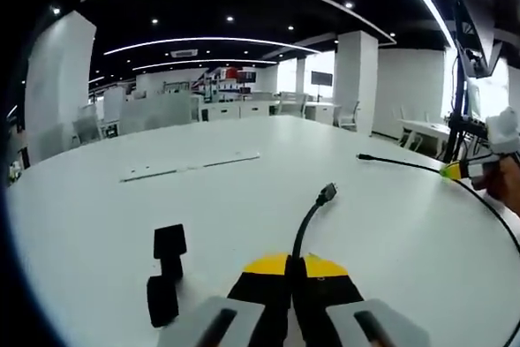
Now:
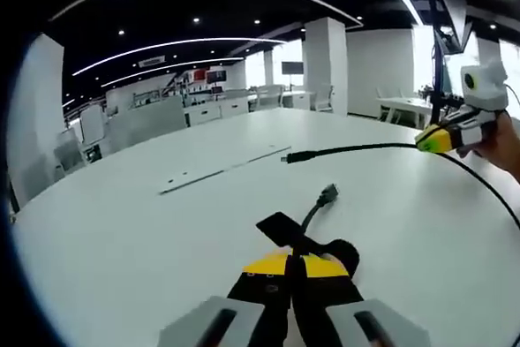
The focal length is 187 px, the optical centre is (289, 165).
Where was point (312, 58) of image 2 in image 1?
[341, 71]
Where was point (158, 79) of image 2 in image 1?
[190, 71]
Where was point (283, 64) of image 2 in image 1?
[313, 73]
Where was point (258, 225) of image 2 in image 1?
[156, 232]
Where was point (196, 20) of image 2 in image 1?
[229, 19]
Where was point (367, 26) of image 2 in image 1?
[400, 44]
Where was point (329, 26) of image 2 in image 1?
[362, 40]
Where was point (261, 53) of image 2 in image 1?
[295, 60]
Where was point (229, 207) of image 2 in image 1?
[152, 207]
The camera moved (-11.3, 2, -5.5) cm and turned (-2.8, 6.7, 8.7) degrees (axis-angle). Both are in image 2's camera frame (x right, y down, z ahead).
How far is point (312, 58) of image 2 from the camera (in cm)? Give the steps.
Same point in image 1: (341, 71)
Lens distortion: too large to triangulate
Depth by eye ≈ 395.1 cm
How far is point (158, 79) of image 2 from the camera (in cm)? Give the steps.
Same point in image 1: (190, 71)
Lens distortion: too large to triangulate
Depth by eye ≈ 524.3 cm
